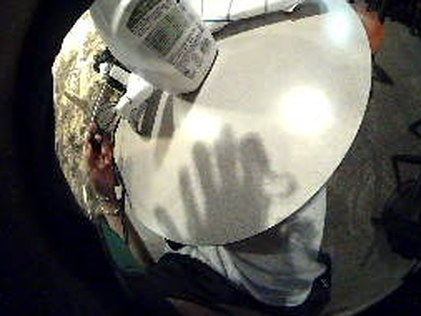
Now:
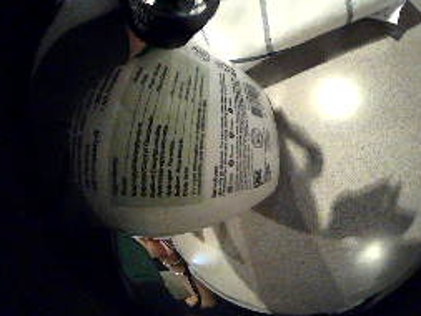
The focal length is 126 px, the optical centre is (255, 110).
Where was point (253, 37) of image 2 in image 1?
[222, 12]
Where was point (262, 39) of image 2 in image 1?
[225, 13]
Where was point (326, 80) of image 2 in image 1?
[249, 36]
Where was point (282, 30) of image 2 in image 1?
[235, 11]
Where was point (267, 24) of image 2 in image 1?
[230, 7]
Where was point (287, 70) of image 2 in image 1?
[236, 33]
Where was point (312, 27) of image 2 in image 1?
[247, 12]
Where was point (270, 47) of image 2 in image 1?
[228, 17]
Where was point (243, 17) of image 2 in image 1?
[222, 2]
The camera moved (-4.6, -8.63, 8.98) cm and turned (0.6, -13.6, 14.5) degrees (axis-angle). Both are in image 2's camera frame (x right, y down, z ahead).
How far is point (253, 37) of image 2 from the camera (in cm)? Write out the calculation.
Match in image 1: (222, 12)
Lens distortion: too large to triangulate
Depth by eye ≈ 8.1 cm
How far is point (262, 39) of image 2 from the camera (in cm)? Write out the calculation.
Match in image 1: (225, 13)
Lens distortion: too large to triangulate
Depth by eye ≈ 7.9 cm
